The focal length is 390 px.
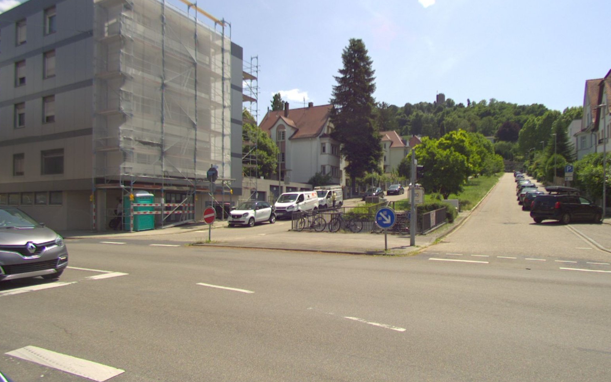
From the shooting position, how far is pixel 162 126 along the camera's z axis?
24.0 m

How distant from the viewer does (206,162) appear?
2695 centimetres

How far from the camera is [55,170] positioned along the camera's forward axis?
970 inches

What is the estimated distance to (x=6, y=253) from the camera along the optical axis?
25.6 feet

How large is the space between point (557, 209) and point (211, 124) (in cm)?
2182

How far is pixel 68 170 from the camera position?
23.8 metres

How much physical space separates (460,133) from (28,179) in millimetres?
33171

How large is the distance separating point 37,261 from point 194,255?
4300 mm

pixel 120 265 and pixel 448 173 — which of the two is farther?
pixel 448 173

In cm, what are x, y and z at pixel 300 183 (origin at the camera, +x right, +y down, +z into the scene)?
(-60, -103, 5413)

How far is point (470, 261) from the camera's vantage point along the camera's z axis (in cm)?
976

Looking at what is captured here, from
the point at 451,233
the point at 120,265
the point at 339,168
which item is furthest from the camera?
the point at 339,168

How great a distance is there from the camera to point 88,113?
23191 millimetres

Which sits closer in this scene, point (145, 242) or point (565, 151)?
point (145, 242)

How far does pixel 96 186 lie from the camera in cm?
2217

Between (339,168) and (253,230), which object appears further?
(339,168)

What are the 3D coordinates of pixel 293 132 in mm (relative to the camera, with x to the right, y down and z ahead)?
(-1672, -8054, 55546)

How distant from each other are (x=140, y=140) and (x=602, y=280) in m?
21.8

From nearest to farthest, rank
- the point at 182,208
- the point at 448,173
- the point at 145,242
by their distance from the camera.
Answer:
the point at 145,242, the point at 182,208, the point at 448,173

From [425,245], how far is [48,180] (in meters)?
23.2

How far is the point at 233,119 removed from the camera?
3275cm

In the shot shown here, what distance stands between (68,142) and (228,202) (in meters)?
12.0

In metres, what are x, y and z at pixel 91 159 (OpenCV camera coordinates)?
(-12.17, -1.71, 22.89)
